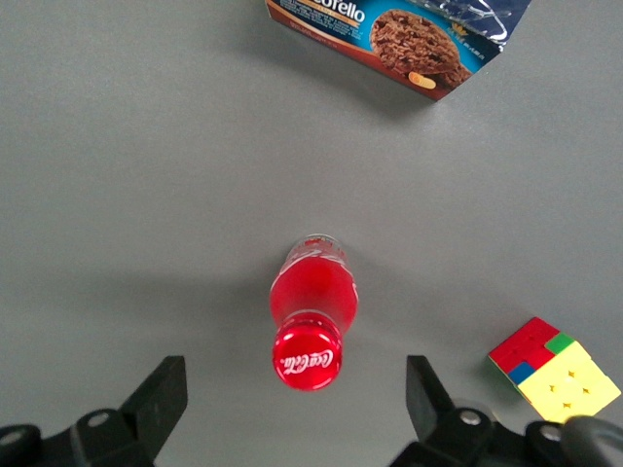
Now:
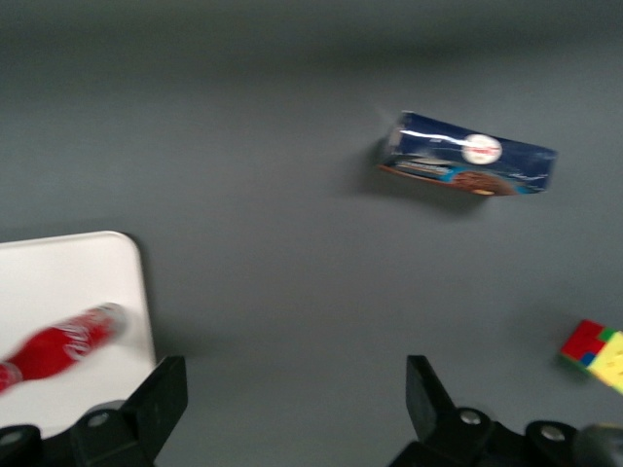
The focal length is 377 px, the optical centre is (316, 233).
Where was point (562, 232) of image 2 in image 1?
[536, 179]
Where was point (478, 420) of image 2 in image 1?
on the gripper
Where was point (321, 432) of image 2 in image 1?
[123, 394]
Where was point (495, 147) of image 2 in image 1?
out of view
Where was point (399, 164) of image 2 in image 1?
out of view
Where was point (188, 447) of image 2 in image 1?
out of view
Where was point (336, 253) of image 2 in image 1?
[185, 138]
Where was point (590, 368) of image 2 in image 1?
[523, 386]
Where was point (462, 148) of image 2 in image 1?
out of view
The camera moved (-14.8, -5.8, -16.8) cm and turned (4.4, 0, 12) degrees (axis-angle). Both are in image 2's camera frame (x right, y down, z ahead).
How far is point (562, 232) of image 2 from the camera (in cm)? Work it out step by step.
Match in image 1: (536, 179)
Lens distortion: small
Without the rotation = (536, 179) rotated by (-4.4, 0, -12) degrees = (520, 164)
Parallax in y = 164 - 232 = -68 px
Pixels from centre = 164 - 233 = -69 px
Depth = (focal length * move down - pixels from centre * move ahead) / parallax = (377 * (-5.8) - (-69) * (-16.8)) / (-68) = (-2186.6 - 1159.2) / (-68) = -3345.8 / (-68) = 49.2 cm
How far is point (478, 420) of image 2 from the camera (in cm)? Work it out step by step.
Match in image 1: it moves with the camera, so can't triangulate
Estimated depth ~ 9.1 cm
